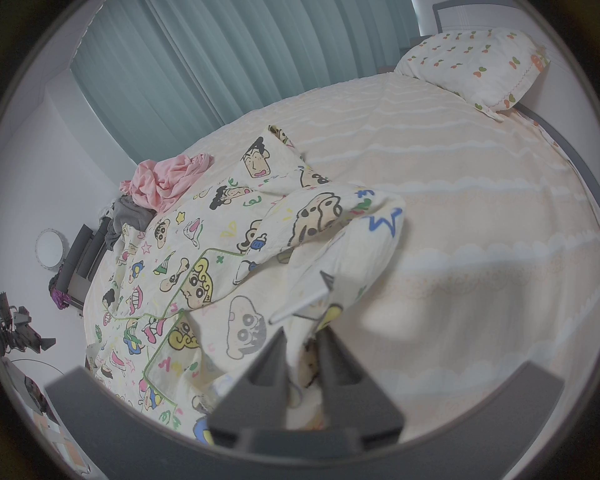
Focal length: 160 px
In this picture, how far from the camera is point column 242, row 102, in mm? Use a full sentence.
The depth of point column 242, row 102 is 1033 mm.
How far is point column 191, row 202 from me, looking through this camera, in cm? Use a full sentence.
The depth of point column 191, row 202 is 23.9 cm.
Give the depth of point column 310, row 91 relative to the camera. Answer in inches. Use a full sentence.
Measured from the camera, point column 310, row 91 is 27.5 in away.
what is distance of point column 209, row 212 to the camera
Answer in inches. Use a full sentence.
Point column 209, row 212 is at a depth of 7.6 in.
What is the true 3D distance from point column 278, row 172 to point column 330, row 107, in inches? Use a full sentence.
Point column 330, row 107 lies at a distance from point column 278, row 172 of about 12.8 in.
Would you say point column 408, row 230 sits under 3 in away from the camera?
no
